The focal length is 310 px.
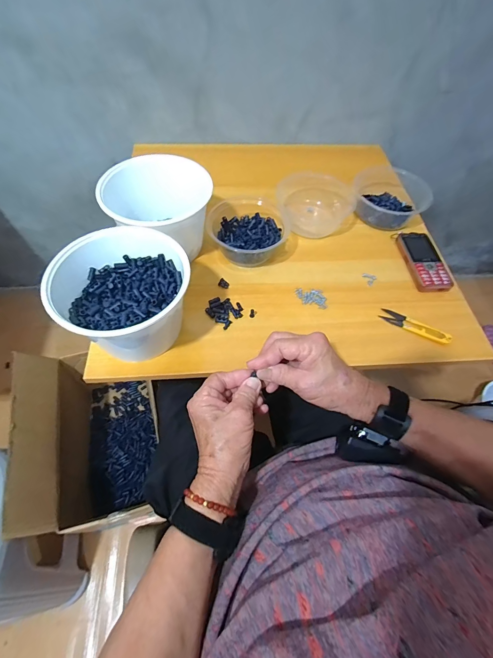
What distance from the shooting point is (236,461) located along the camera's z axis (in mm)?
320

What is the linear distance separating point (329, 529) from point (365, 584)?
0.155 ft

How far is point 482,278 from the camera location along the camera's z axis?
1.187 meters

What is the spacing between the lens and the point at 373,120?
0.758m

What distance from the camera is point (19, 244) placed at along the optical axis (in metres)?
0.978

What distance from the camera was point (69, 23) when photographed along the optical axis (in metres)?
0.562

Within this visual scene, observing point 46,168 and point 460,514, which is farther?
point 46,168

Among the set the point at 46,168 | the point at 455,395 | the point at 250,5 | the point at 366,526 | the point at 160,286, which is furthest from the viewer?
the point at 455,395

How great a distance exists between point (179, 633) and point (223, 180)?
77.1 cm

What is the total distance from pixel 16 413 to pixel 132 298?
39.6cm

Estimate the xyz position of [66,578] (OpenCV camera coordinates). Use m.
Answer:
(-0.372, 0.514, 0.646)

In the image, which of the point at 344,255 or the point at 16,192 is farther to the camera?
the point at 16,192

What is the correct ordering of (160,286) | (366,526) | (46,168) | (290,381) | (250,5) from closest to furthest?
1. (366,526)
2. (290,381)
3. (160,286)
4. (250,5)
5. (46,168)

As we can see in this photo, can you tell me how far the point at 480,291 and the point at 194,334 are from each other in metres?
1.223

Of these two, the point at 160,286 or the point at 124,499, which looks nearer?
the point at 160,286

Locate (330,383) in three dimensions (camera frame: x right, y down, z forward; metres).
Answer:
(0.091, 0.060, 0.340)

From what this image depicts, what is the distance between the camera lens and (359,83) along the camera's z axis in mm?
689

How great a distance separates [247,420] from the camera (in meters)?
0.332

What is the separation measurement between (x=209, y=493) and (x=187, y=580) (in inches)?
2.69

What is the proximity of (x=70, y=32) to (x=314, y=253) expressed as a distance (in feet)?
1.979

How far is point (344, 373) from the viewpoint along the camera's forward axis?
346mm

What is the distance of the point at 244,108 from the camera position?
69.4cm

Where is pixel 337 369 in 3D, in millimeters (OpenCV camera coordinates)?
(100, 44, 345)
